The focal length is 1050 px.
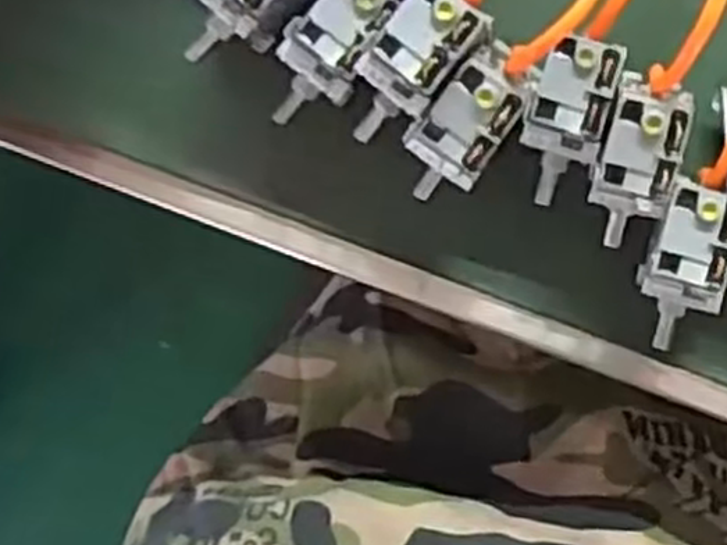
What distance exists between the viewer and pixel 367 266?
0.377 meters

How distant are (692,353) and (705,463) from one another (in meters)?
0.093

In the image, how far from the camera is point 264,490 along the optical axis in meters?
0.463

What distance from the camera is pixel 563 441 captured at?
0.429 metres

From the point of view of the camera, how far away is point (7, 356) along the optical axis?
1.243 meters

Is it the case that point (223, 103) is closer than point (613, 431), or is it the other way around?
point (223, 103)

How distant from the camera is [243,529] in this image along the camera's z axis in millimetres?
442

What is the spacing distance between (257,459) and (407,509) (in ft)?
0.294

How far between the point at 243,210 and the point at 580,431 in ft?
0.539

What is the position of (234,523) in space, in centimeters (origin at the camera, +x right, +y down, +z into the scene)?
(-5.0, 10.1, 44.4)

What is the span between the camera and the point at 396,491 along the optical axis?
0.438 m

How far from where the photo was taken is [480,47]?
12.57 inches

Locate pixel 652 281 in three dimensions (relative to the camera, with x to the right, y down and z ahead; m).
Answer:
(0.090, 0.003, 0.319)

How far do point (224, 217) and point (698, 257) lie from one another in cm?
17.2

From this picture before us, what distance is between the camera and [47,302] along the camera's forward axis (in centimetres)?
125.0

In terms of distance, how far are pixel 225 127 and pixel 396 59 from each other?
9.1 cm

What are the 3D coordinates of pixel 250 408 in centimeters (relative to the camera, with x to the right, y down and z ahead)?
(-5.0, 6.3, 50.9)

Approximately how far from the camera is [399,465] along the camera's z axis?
450mm

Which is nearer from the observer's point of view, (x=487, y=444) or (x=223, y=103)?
(x=223, y=103)

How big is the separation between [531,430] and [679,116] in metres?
0.175
